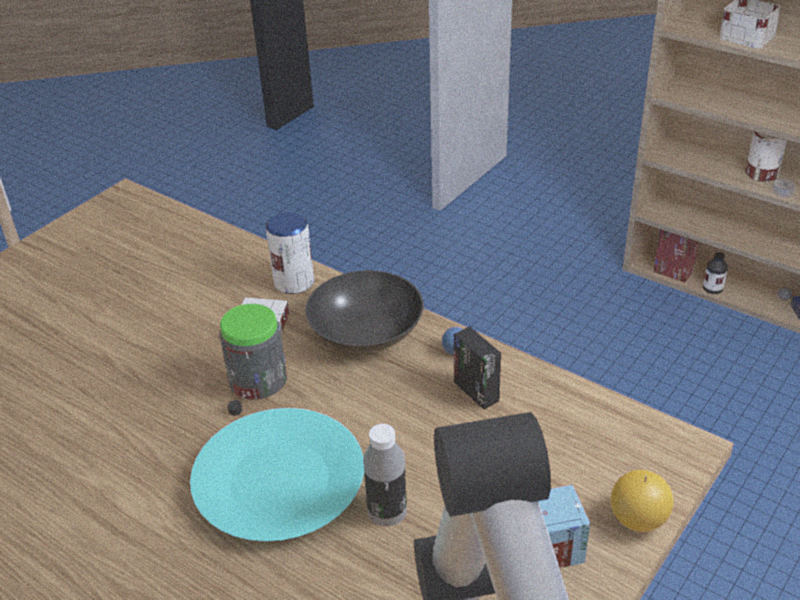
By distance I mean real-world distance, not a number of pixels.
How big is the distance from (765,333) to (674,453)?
1661 millimetres

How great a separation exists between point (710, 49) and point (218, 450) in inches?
76.75

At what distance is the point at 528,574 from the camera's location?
2.447 feet

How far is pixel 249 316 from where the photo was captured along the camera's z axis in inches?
55.56

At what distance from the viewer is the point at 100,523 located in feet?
4.219

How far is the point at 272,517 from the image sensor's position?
127.9 cm

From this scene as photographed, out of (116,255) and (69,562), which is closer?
(69,562)

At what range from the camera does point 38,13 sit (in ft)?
13.474

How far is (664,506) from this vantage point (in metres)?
1.208

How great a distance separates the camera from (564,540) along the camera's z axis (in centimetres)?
117.5

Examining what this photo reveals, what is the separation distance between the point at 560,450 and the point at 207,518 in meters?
0.473

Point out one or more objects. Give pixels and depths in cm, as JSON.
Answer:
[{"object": "can", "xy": [290, 252], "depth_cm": 158.1}, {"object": "box", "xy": [477, 367], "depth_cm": 138.4}]

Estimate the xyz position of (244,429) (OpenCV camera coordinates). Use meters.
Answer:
(-0.214, 0.178, 1.384)

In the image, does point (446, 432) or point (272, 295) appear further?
point (272, 295)

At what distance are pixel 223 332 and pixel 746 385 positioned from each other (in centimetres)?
177.0

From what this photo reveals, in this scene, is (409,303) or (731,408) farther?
(731,408)

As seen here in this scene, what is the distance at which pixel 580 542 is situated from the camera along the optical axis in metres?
1.184

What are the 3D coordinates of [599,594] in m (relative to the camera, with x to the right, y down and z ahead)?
(0.234, 0.346, 1.178)
